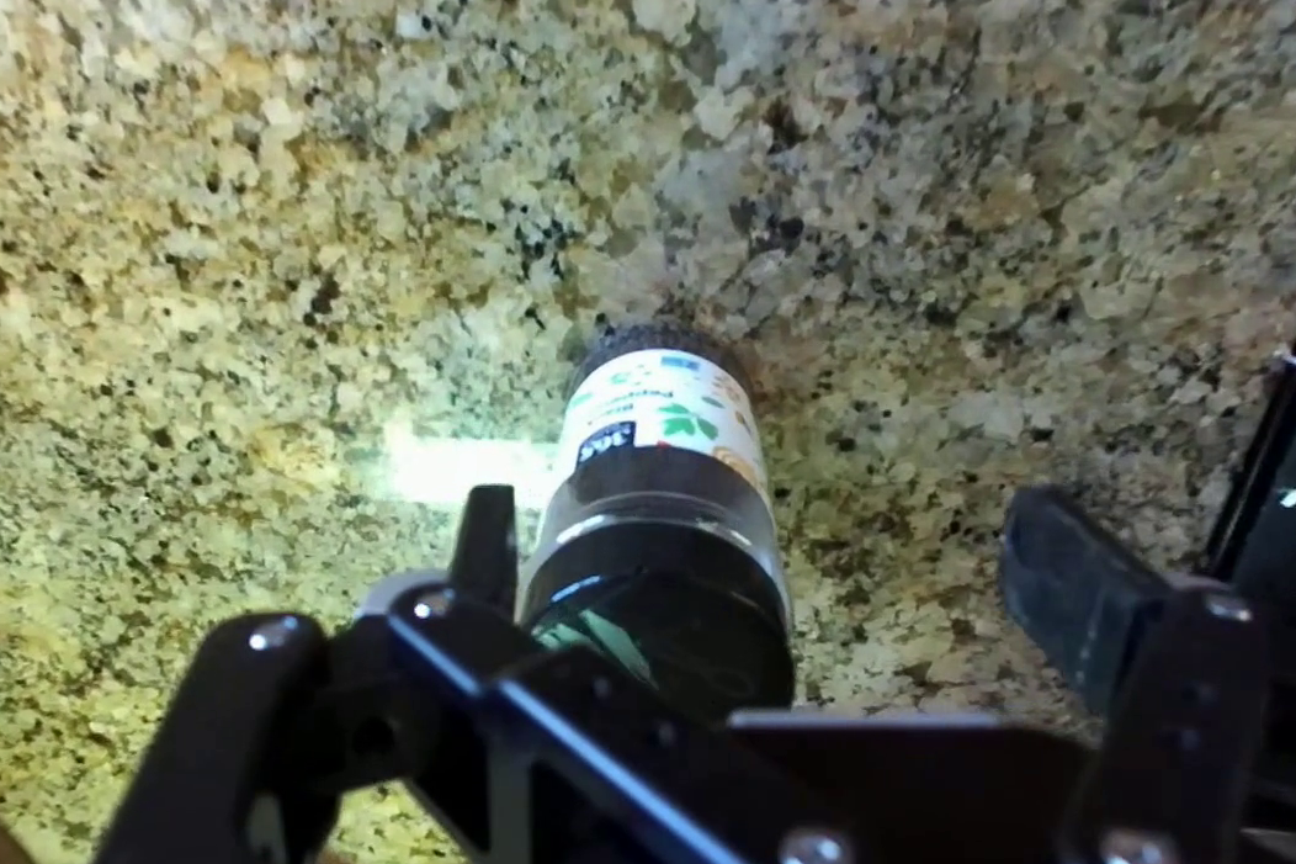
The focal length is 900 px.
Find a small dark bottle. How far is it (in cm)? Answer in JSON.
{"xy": [653, 583], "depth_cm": 19.2}
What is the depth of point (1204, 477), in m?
0.334
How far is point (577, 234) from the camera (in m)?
0.309
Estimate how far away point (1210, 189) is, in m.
0.287
